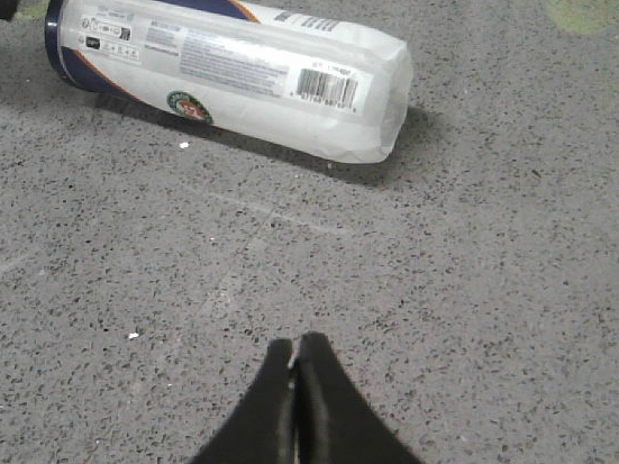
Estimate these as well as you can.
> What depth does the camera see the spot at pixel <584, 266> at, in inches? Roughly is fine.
11 inches.
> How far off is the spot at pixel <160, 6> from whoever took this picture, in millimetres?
317 millimetres.
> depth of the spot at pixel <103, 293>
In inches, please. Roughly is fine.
11 inches.
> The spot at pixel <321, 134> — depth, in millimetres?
299 millimetres.
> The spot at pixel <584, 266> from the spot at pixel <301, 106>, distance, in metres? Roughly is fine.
0.16 metres.
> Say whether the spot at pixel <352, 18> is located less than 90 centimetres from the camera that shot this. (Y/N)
Y.
